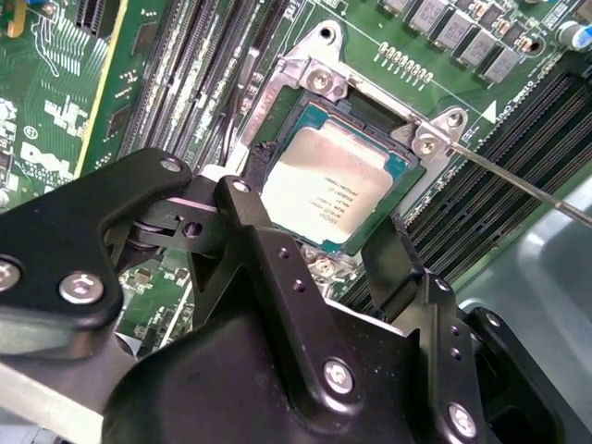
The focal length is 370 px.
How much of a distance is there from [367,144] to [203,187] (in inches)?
2.41

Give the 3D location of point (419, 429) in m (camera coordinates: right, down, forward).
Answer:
(0.023, 0.039, 0.068)

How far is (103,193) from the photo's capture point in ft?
0.265

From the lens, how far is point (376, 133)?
0.137 meters

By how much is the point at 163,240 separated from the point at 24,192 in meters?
0.103

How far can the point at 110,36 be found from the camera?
0.123 m

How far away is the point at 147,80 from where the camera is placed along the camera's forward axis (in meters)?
0.127

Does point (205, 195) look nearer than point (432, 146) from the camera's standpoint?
Yes

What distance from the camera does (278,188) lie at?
14.3cm

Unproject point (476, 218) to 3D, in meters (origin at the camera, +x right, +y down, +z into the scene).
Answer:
(0.078, -0.001, 0.157)

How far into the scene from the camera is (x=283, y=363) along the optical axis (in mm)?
65

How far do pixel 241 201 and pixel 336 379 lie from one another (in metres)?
0.058

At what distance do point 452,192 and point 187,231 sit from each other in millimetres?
104

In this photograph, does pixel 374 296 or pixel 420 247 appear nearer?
pixel 374 296

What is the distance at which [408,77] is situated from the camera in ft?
0.416

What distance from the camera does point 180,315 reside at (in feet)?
0.653

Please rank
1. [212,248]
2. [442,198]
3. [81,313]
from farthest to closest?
[442,198] > [212,248] > [81,313]

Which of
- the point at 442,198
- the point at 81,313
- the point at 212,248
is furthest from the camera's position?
the point at 442,198

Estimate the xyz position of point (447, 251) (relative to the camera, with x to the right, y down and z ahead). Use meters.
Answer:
(0.069, 0.014, 0.166)

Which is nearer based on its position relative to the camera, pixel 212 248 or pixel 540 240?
pixel 212 248

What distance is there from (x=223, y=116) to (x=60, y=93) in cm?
6.1

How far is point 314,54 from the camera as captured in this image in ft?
0.402

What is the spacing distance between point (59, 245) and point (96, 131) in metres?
0.060
